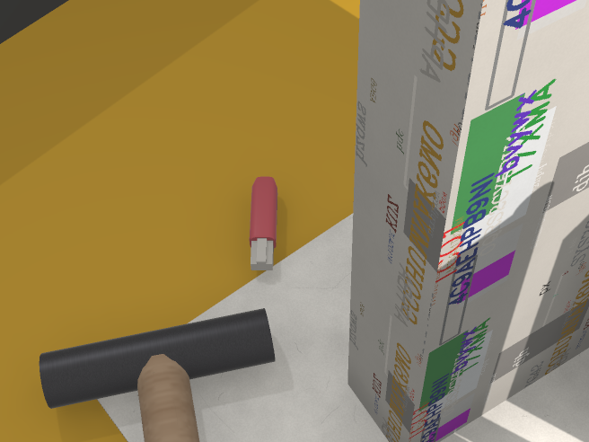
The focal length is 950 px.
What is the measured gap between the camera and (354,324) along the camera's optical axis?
0.41 m

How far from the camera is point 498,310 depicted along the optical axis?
1.198 feet

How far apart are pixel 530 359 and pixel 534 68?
0.22 m

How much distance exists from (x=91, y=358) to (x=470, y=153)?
0.25m

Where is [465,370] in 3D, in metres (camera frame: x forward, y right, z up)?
(0.395, 0.072, -0.063)

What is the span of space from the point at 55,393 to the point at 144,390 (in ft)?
0.14

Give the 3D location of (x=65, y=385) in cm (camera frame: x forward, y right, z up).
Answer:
(45.0, -10.7, -7.8)

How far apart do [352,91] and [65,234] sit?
0.637 feet

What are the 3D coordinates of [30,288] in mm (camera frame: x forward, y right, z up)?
(512, -141, -36)

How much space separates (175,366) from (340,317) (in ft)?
0.30

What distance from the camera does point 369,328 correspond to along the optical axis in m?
0.40

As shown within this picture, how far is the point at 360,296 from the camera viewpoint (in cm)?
38.9

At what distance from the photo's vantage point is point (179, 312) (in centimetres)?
50.0

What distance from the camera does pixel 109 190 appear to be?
0.55 m

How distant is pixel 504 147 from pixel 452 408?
0.18 metres

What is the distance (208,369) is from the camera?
0.46 meters

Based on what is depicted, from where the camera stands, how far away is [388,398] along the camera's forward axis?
0.42m

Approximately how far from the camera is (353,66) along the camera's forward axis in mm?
600
